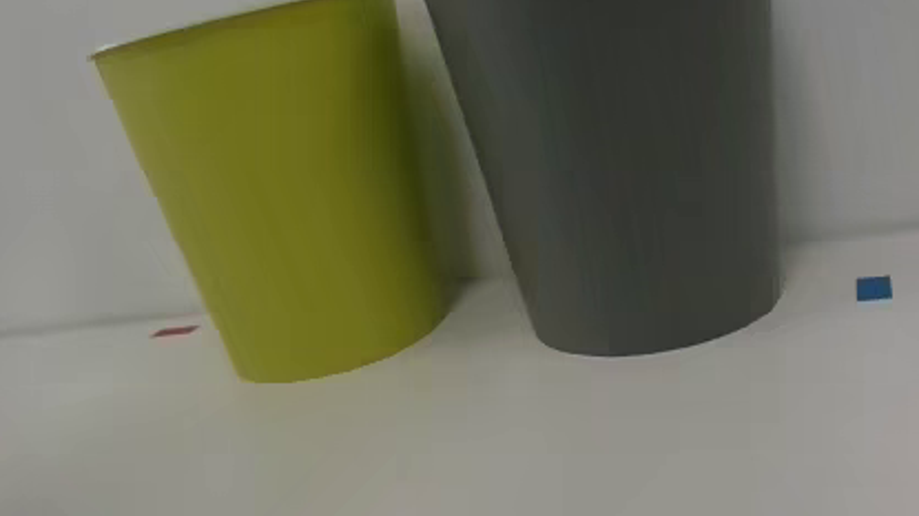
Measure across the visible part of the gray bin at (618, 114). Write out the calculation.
Real size ≈ 16.2 cm
Edges: (480, 164), (770, 101)
Size in pixels = √((770 − 480)² + (164 − 101)²) = 297 px
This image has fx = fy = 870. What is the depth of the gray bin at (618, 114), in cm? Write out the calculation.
Depth = focal length × real size ÷ size in pixels = 870 × 16.2 ÷ 297 = 47.5 cm
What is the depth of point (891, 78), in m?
0.56
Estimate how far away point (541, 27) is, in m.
0.42
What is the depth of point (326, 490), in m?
0.42
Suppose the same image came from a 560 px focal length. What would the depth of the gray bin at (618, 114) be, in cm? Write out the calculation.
Depth = focal length × real size ÷ size in pixels = 560 × 16.2 ÷ 297 = 30.5 cm
